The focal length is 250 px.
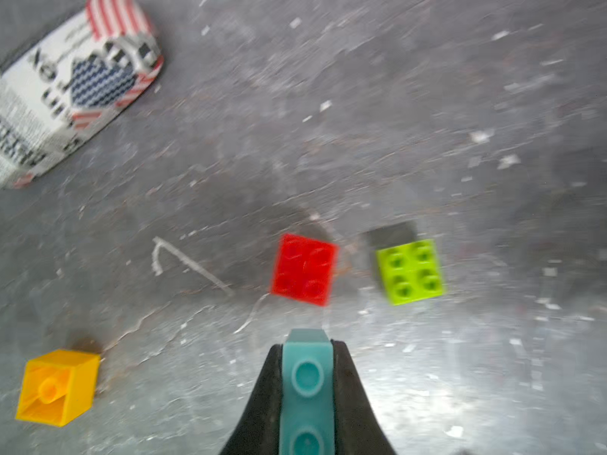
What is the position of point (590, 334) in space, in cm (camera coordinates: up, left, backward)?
(-6.2, -17.9, -15.8)

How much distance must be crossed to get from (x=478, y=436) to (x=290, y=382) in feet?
0.526

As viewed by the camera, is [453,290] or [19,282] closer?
[453,290]

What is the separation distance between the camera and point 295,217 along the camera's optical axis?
0.179 m

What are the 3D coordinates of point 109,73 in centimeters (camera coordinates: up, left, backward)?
(9.8, 13.1, -17.1)

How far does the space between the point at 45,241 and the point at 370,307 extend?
9.53 inches

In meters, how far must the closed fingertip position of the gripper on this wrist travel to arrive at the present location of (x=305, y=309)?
0.077

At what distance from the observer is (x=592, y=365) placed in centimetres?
15.6

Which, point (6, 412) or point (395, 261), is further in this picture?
point (6, 412)

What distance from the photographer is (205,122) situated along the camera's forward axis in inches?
7.54

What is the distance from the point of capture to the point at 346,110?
183 mm

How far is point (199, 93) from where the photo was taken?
0.194 meters

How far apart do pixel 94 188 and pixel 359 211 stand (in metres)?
0.199

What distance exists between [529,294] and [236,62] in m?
0.256

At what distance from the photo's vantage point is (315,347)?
7.4 centimetres

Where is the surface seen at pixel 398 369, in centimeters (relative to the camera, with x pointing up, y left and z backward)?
(-8.5, -6.1, -16.5)

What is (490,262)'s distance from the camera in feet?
0.545

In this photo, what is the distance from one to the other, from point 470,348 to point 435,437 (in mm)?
55

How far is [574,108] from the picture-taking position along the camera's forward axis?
0.556ft

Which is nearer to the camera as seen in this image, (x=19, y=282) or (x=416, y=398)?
(x=416, y=398)

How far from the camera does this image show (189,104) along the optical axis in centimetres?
19.4

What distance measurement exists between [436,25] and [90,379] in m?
0.335

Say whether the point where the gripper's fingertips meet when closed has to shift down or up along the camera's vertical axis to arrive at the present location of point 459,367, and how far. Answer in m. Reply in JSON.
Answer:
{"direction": "down", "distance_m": 0.036}

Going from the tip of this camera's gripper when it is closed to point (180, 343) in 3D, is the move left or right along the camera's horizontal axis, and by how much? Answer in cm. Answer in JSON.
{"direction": "left", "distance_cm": 8.6}

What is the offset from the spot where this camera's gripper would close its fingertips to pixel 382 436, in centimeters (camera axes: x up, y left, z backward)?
(0.7, -1.4, 4.4)
